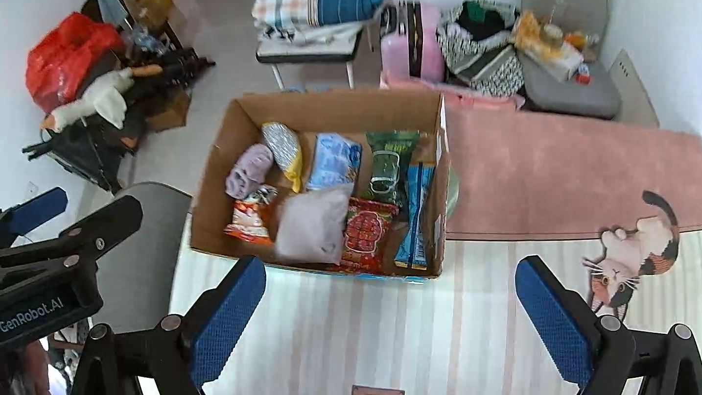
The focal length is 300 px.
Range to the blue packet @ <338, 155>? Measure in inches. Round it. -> 18 in
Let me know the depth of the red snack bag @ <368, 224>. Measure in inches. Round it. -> 16 in
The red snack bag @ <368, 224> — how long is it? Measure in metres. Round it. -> 0.10 m
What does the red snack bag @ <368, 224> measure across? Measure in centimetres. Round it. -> 6 cm
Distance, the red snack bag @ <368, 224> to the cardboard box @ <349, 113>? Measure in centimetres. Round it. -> 18 cm
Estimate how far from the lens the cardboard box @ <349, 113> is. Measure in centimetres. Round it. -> 48 cm
